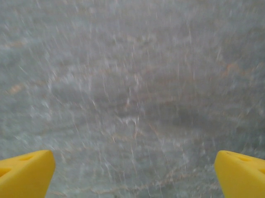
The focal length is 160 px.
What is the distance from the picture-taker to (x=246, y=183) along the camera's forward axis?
0.227 ft

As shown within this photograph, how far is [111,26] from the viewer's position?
0.310 metres

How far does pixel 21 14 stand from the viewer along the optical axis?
0.340m

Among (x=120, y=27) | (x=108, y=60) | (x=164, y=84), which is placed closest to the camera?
(x=164, y=84)

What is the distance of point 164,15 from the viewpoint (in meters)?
0.311

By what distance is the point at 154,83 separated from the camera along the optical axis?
259 millimetres

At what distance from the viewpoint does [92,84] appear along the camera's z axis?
26.6 cm

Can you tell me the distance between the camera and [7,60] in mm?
298

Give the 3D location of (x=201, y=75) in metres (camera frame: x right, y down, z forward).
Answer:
(0.108, -0.035, 0.258)

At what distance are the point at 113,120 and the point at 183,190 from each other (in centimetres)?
13.1

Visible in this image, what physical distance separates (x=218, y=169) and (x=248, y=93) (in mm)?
198

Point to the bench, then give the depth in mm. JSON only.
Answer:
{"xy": [132, 82], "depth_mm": 262}

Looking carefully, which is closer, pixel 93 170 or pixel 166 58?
pixel 93 170

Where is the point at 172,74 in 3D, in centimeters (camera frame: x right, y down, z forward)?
(6.3, -3.8, 26.3)

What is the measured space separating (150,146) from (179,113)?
0.064 meters

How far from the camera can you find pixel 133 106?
0.811 ft

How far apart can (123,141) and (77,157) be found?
67mm

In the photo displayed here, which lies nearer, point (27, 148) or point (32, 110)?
point (27, 148)
